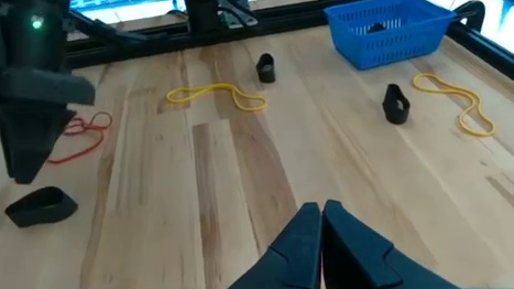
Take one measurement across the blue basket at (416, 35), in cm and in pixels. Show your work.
True size ≈ 16.6 cm
Edge pixels: (332, 41), (453, 16)
Size in pixels = sqrt((453 - 332)^2 + (41 - 16)^2) = 124 px
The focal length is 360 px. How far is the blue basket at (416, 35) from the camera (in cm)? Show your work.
Distance = focal length * true size / size in pixels = 360 * 16.6 / 124 = 48.2 cm
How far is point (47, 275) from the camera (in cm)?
28.9
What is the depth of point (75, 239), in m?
0.314
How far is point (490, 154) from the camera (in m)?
0.357
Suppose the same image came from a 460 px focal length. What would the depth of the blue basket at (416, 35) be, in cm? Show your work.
Distance = focal length * true size / size in pixels = 460 * 16.6 / 124 = 61.6 cm
